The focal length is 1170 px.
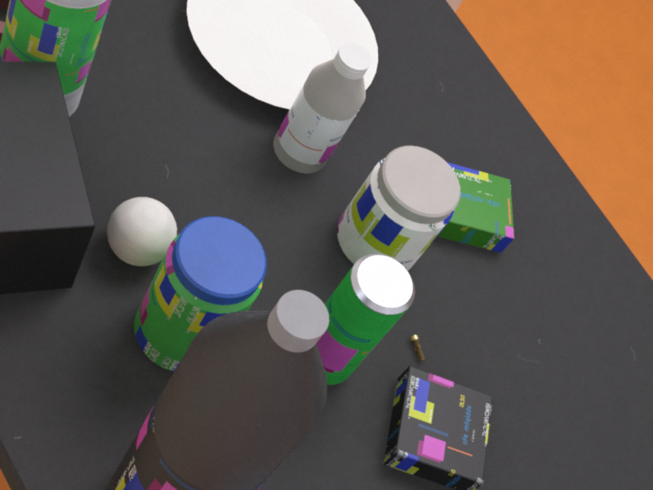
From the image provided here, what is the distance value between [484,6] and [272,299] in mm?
1771

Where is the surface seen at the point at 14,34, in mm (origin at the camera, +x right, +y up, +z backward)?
(-251, 169, -940)

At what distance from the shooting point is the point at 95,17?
921 mm

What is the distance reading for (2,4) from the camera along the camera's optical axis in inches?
41.73

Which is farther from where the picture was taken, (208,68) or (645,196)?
(645,196)

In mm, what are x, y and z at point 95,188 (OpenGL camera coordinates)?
(-198, 49, -1000)

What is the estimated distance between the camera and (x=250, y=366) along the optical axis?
0.646m

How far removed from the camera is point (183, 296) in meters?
0.849

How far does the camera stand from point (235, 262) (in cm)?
85.7

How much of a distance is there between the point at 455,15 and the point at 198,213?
0.430 m

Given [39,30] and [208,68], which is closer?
[39,30]

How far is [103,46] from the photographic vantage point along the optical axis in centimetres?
108.6

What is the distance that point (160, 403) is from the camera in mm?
726

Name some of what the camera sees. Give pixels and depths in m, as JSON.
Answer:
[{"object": "jar", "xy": [400, 207], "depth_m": 0.979}, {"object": "can", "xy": [363, 313], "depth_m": 0.883}]

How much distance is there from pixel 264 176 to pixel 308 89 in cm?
9.8

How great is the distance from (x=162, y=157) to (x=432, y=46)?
357 millimetres

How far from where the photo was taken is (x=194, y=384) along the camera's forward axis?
26.29 inches

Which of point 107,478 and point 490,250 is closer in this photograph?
point 107,478
